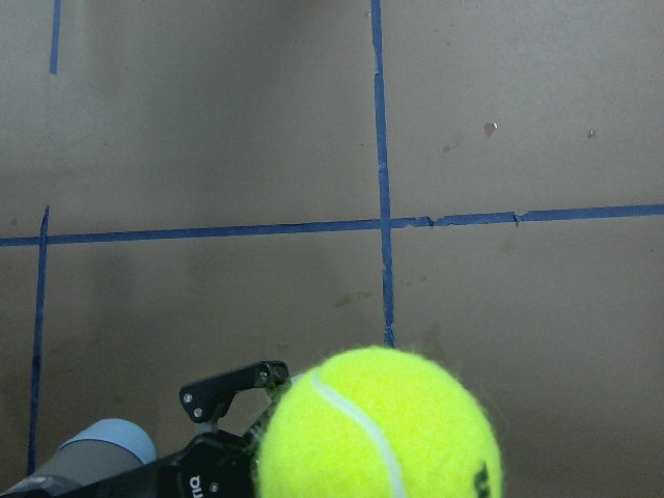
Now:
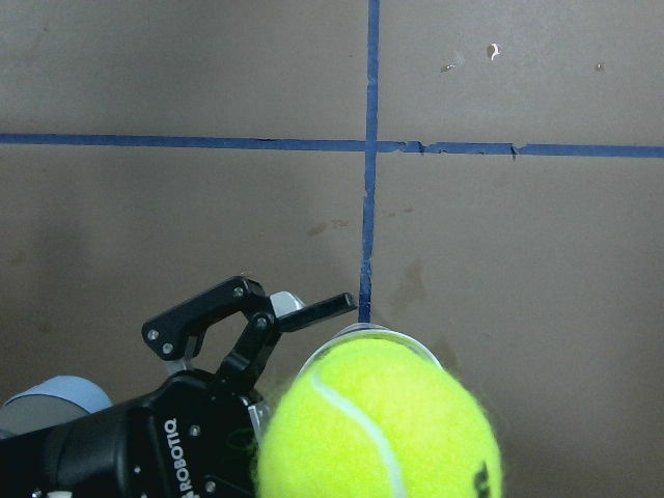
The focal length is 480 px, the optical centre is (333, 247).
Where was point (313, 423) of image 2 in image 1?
moved
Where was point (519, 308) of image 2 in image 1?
[532, 365]
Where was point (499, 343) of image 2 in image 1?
[516, 398]
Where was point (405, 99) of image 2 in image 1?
[413, 179]
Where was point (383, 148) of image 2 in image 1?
[396, 225]
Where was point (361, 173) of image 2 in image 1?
[378, 248]
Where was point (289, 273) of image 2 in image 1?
[321, 341]
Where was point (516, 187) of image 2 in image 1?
[521, 252]
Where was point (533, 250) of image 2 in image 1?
[542, 310]
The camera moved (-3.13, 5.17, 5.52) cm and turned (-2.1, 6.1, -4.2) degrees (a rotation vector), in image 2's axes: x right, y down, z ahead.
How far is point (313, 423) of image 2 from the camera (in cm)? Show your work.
Match in image 1: it moved, so can't triangulate
Depth ≈ 12.1 cm
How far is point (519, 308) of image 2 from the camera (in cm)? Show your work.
Match in image 1: (532, 365)
Lens distortion: small
Corrected for the turn = (532, 365) rotated by (2.1, -6.1, 4.2) degrees = (465, 354)
Shift in x = 465 - 519 = -54 px
Pixels from centre = 465 - 333 = 132 px
Depth = (focal length * move right - pixels from centre * move ahead) / shift = (480 * (-3.13) - 132 * 5.52) / (-54) = (-1502.4 - 728.64) / (-54) = -2231.04 / (-54) = 41.3 cm
